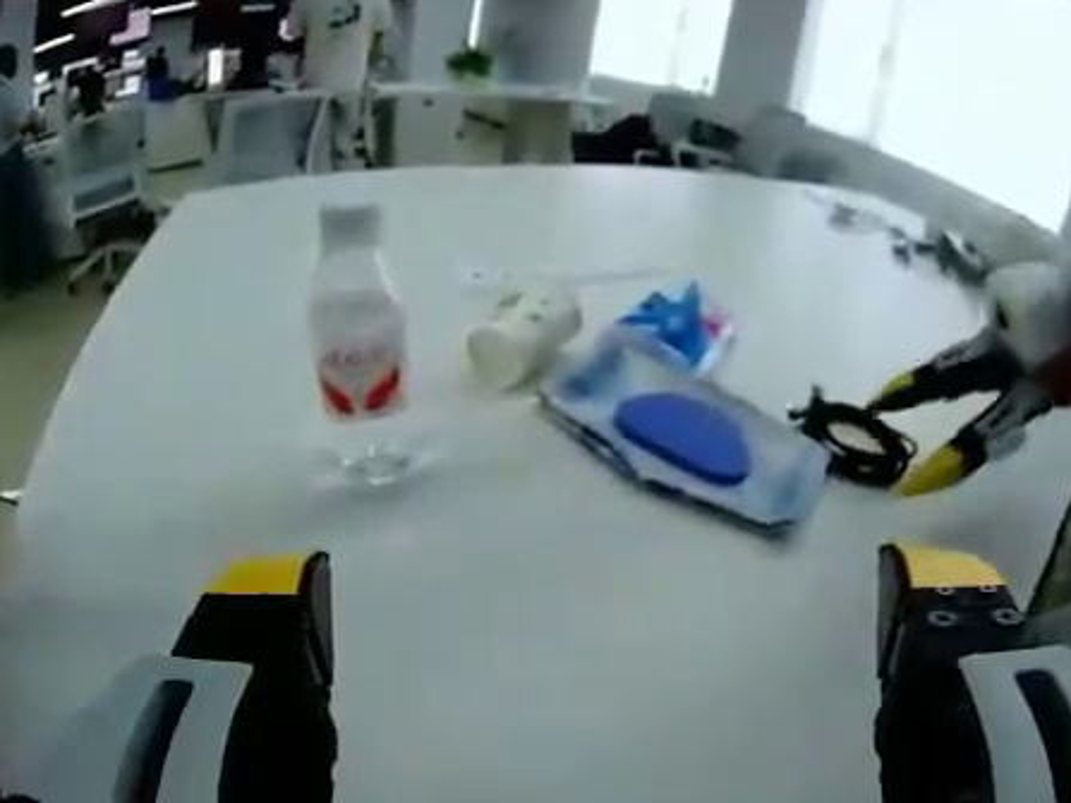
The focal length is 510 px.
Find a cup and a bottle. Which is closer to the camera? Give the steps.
Cup: at (533, 322), depth: about 39.9 cm
Bottle: at (353, 305), depth: about 23.5 cm
Comparison: 23.5 < 39.9
Closer: bottle
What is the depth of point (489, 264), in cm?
61.3
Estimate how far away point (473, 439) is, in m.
0.35
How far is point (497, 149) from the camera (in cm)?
421.6
